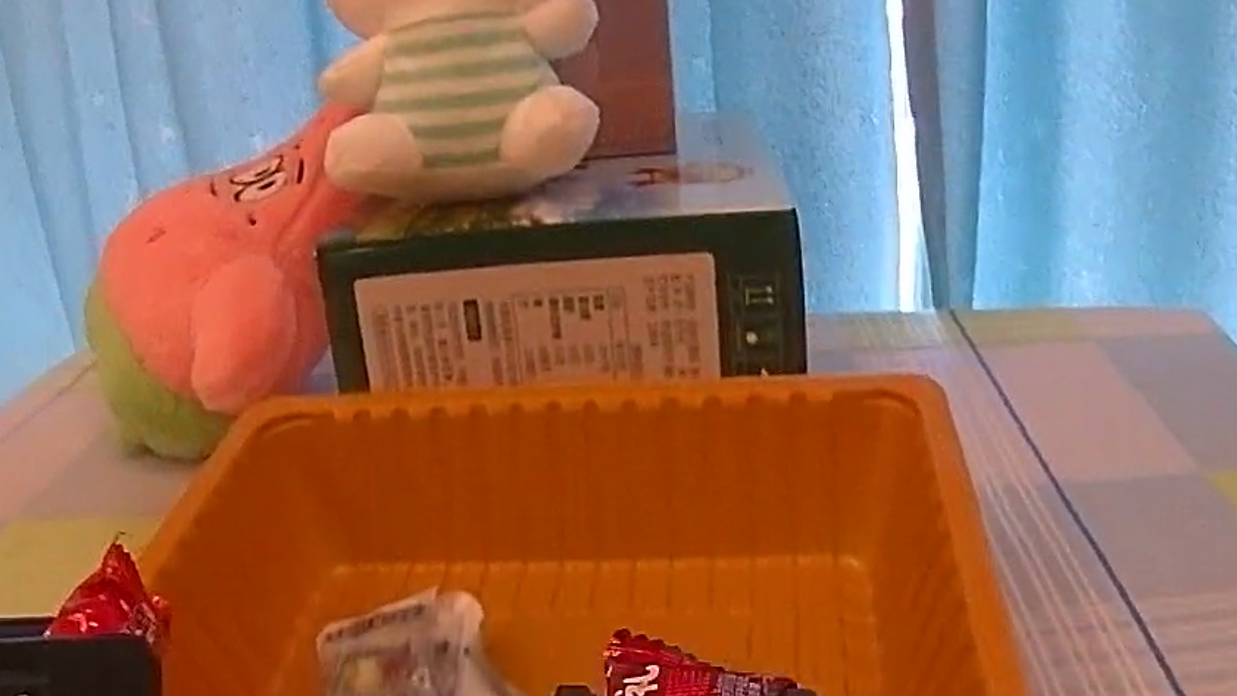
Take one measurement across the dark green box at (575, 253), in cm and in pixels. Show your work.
True span ≈ 20.2 cm
Opposite edges: (320, 267), (798, 241)
Span in the image = √((798 - 320)² + (267 - 241)²) = 479 px
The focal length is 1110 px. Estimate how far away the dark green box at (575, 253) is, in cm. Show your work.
Depth = focal length × true span / span in the image = 1110 × 20.2 / 479 = 46.8 cm
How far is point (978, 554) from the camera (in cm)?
31.5
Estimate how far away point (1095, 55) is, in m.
0.69
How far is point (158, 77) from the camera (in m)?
0.85
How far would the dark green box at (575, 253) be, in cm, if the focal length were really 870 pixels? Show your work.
Depth = focal length × true span / span in the image = 870 × 20.2 / 479 = 36.7 cm
